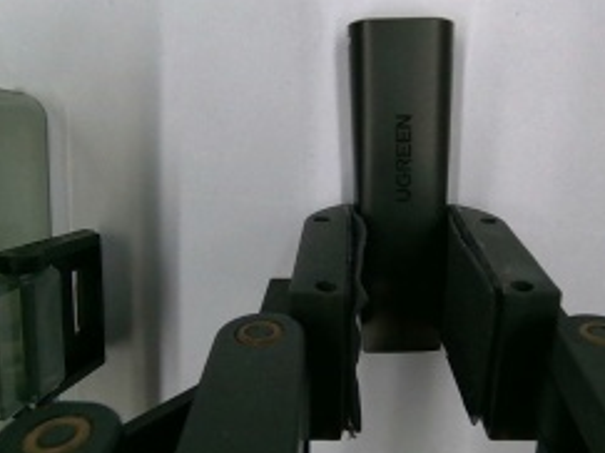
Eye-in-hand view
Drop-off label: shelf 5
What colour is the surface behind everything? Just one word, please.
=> White
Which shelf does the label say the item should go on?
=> The label says it should go on shelf 5.
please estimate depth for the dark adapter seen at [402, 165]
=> The distance between the lens and the dark adapter seen at [402, 165] is 8.8 centimeters.
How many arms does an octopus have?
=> An octopus has eight arms.
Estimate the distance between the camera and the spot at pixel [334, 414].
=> The depth of the spot at pixel [334, 414] is 7.2 centimeters.
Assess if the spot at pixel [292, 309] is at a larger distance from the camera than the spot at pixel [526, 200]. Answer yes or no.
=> No.
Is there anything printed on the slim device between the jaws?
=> Yes, the word UGREEN is printed along its length.
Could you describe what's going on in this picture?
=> A dark, slim rectangular device sits between the two black jaws of a gripper, over a plain pale surface. At the left edge there is a partly visible translucent object next to a black frame-like part.
